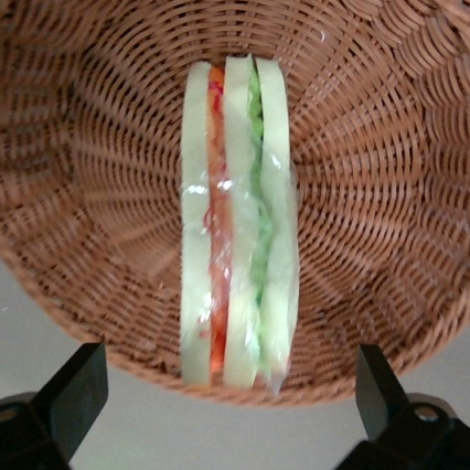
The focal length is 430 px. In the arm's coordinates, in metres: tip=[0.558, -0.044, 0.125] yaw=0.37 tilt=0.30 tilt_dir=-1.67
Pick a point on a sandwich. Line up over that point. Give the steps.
Sandwich: pixel (238, 224)
Going straight down, the gripper lands at: (244, 314)
Offset right in the image ≈ -0.005 m
Offset up in the image ≈ 0.033 m
Image right, in the arm's axes = (cos(yaw), sin(yaw)) = (cos(0.37), sin(0.37)) = (0.932, 0.362)
Image up, in the arm's axes = (-sin(yaw), cos(yaw)) = (-0.362, 0.932)
Move = offset right × image right + offset up × image up = -0.005 × (0.932, 0.362) + 0.033 × (-0.362, 0.932) = (-0.017, 0.029) m
New position = tip + move = (0.558, -0.044) + (-0.017, 0.029) = (0.541, -0.015) m
Distance to move = √((-0.017)² + 0.029²) = 0.034 m
Already lined up (within 0.02 m)? 0.034 ≥ 0.02, so no
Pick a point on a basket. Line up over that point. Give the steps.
Basket: pixel (407, 108)
Going straight down, the gripper lands at: (244, 314)
Offset right in the image ≈ 0.073 m
Offset up in the image ≈ 0.070 m
Image right, in the arm's axes = (cos(yaw), sin(yaw)) = (cos(0.37), sin(0.37)) = (0.932, 0.362)
Image up, in the arm's axes = (-sin(yaw), cos(yaw)) = (-0.362, 0.932)
Move = offset right × image right + offset up × image up = 0.073 × (0.932, 0.362) + 0.070 × (-0.362, 0.932) = (0.043, 0.092) m
New position = tip + move = (0.558, -0.044) + (0.043, 0.092) = (0.601, 0.048) m
Distance to move = √(0.043² + 0.092²) = 0.102 m
Already lined up (within 0.02 m)? 0.102 ≥ 0.02, so no
